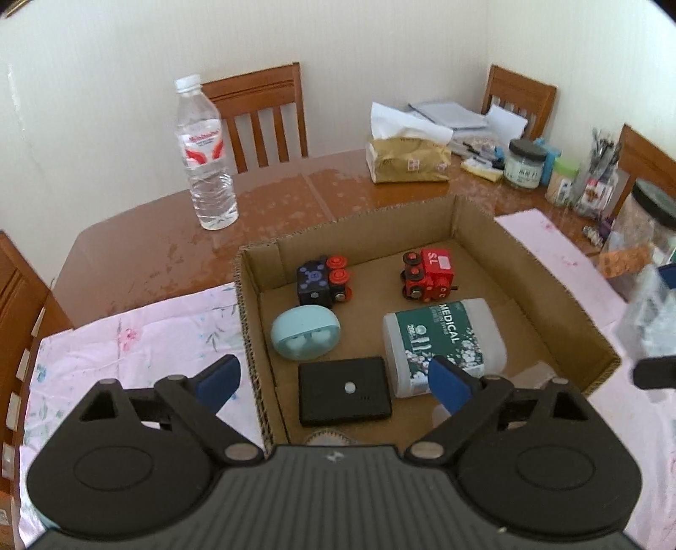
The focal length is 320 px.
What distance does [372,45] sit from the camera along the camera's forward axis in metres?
0.968

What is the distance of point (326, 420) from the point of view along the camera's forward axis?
21.0 cm

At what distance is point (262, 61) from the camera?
0.898 metres

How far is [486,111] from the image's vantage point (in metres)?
1.179

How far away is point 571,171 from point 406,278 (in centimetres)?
38.8

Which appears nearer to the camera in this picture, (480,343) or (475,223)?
(480,343)

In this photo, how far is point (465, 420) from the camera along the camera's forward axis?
7.0 cm

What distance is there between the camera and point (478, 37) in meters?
1.002

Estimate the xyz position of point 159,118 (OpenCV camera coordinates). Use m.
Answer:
(-0.632, -0.598, 0.893)

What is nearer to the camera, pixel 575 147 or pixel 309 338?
pixel 309 338

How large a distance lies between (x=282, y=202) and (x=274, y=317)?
9.22 inches

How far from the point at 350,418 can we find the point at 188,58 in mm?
1170

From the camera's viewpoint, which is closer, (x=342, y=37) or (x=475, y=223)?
(x=475, y=223)

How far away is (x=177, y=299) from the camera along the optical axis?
327 millimetres

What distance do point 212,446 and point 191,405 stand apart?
2.1 cm

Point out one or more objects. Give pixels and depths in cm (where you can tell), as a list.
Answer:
- dark blue toy car (323, 284): 28.1 cm
- red toy car (429, 275): 28.4 cm
- water bottle (205, 152)
- cardboard box (532, 279): 24.7 cm
- green label (444, 345): 20.6 cm
- mint earbud case (304, 332): 25.2 cm

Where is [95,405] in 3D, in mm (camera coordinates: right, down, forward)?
(-72, 36, 69)

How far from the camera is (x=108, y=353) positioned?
277mm
